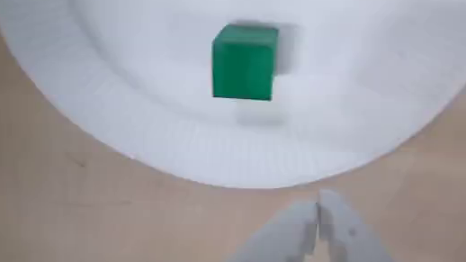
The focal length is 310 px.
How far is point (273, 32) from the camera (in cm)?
10.8
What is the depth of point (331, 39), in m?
0.116
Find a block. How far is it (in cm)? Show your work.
Pixel: (244, 49)
Edges: (212, 59), (275, 64)
Size in the image = √((275 − 212)² + (64 − 59)²) = 63 px
Actual size ≈ 2.0 cm
Distance = focal length × actual size ÷ size in the image = 310 × 2.0 ÷ 63 = 9.8 cm
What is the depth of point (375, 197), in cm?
14.5
